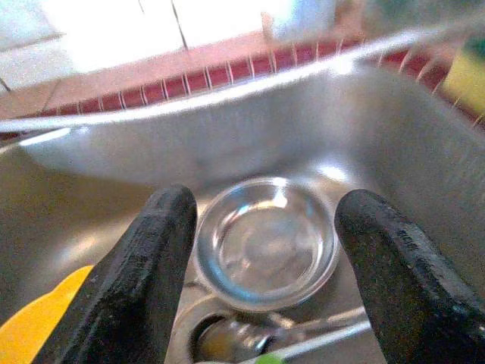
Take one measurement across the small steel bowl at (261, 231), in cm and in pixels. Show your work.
Real size ≈ 13.3 cm
Edges: (250, 179), (278, 308)
Apparent size = sqrt((278 - 250)^2 + (308 - 179)^2) = 132 px
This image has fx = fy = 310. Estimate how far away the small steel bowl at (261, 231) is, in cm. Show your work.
Distance from the camera = focal length * real size / apparent size = 310 * 13.3 / 132 = 31.2 cm
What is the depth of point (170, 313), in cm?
7.7
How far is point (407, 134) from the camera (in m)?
0.23
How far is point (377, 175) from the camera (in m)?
0.29
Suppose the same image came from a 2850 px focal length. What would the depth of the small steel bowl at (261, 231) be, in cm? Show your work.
Distance from the camera = focal length * real size / apparent size = 2850 * 13.3 / 132 = 287.2 cm
